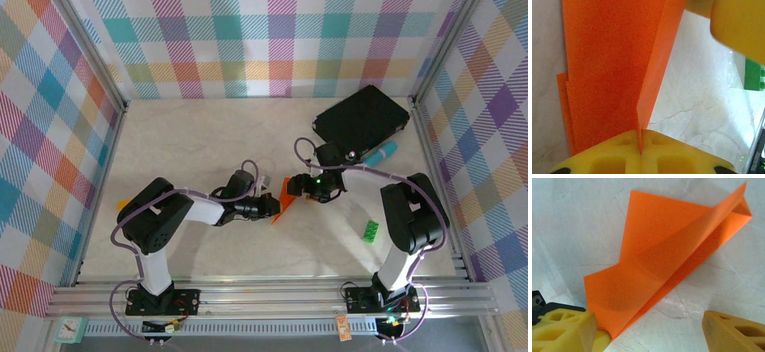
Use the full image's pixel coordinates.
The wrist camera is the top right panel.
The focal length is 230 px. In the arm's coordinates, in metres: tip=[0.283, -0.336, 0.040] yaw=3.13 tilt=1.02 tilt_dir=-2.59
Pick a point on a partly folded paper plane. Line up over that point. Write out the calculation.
Partly folded paper plane: at (619, 3)
Going straight down, the gripper lands at: (611, 135)
Gap right in the image: about 0.002 m
Gap up in the image: about 0.060 m
Image right, in the arm's axes = (cos(yaw), sin(yaw)) = (cos(3.13), sin(3.13)) = (-1.000, 0.012)
Image up, in the arm's axes = (-sin(yaw), cos(yaw)) = (-0.012, -1.000)
Move = gap right * image right + gap up * image up = 0.002 * (-1.000, 0.012) + 0.060 * (-0.012, -1.000) = (-0.003, -0.060) m
New position = tip + move = (0.283, -0.336) + (-0.003, -0.060) = (0.280, -0.396) m
Length of the move = sqrt((-0.003)^2 + (-0.060)^2) = 0.060 m
Already lined up (within 0.02 m)? 0.060 >= 0.02, so no
